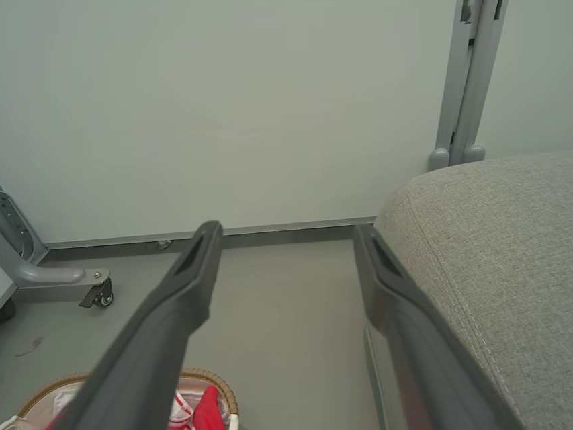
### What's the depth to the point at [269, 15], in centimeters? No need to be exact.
About 53 cm from the camera.

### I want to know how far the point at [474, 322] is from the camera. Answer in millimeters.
It's about 251 mm away.

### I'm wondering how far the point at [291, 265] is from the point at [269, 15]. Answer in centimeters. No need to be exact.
Roughly 51 cm.

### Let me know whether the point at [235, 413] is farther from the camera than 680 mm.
Nope.

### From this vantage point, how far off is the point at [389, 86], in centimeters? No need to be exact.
Somewhere near 60 cm.

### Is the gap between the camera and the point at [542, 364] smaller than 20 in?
Yep.

